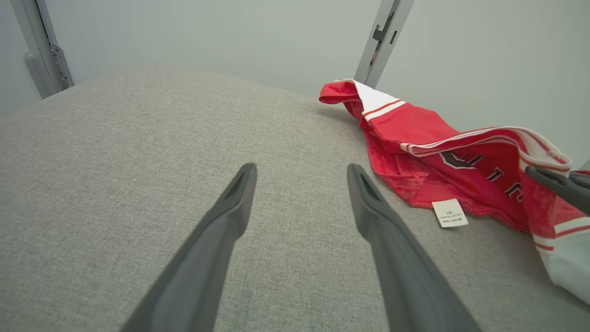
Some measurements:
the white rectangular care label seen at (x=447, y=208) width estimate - 0.03 m
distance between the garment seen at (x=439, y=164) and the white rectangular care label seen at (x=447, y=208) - 0.05 m
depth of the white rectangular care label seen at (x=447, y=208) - 0.24 m
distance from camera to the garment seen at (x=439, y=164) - 0.26 m
